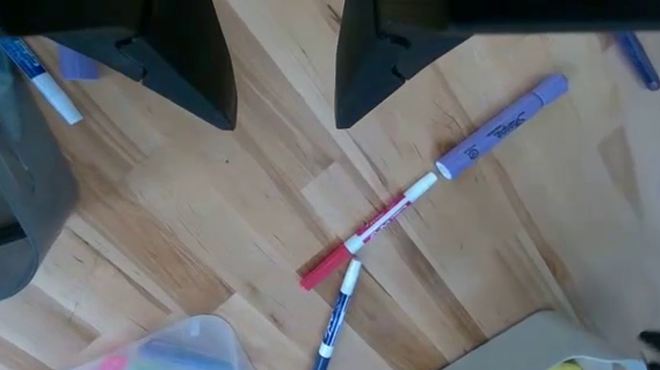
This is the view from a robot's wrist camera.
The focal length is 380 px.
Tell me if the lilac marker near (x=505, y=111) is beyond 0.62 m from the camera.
nope

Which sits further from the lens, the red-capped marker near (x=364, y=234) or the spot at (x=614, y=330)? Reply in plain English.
The more distant is the spot at (x=614, y=330).

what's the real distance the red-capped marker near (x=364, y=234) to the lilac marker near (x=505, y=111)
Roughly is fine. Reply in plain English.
0.14 m or so.

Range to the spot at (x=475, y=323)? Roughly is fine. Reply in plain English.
About 0.36 m.

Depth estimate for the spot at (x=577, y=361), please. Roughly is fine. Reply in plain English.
It's about 0.41 m away.

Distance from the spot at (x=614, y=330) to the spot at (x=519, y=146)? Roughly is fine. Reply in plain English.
~0.27 m

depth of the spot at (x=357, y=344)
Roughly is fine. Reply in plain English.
About 0.33 m from the camera.

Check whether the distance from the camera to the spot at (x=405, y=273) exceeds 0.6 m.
nope

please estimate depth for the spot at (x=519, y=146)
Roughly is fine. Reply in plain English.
About 0.32 m.

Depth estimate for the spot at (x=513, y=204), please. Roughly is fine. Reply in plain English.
Roughly 0.33 m from the viewpoint.

